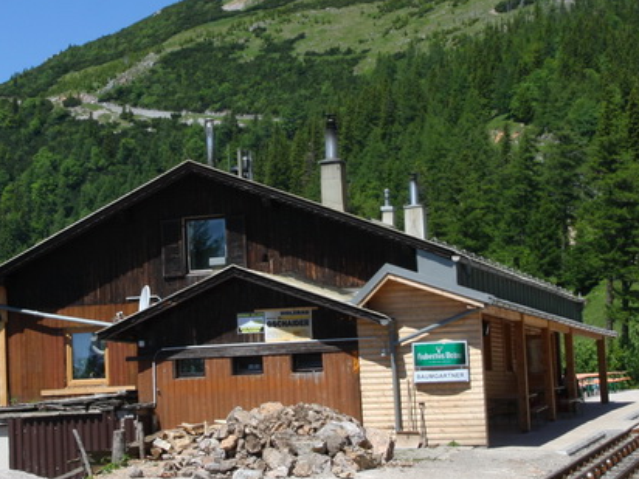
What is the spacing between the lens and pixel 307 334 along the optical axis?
2543 cm

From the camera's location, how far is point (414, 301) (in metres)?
25.0

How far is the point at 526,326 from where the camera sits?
32.5m

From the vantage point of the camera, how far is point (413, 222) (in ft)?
114

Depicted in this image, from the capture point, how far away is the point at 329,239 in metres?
29.0

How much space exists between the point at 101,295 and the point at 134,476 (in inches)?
329

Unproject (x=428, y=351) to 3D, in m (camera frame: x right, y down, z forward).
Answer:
(2.19, 2.24, 24.68)

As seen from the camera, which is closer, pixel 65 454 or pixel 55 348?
pixel 65 454

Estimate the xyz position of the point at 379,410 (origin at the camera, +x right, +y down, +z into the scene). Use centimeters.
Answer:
(121, 346, 2498)

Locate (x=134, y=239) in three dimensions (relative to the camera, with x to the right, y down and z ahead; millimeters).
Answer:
(-4551, 2, 29978)

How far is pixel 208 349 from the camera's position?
83.1ft

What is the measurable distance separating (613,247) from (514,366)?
1685 inches

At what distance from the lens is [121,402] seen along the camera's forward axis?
24879 millimetres

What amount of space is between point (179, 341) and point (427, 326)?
17.0 ft

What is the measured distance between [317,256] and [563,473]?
428 inches

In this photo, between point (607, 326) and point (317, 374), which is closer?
point (317, 374)

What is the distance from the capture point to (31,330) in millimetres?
29949

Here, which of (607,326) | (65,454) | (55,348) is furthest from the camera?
(607,326)

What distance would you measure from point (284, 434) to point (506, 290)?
40.7ft

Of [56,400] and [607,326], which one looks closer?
[56,400]

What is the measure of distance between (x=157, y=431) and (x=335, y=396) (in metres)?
3.76

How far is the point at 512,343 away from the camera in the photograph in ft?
101

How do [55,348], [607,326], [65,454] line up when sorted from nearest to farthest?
[65,454], [55,348], [607,326]
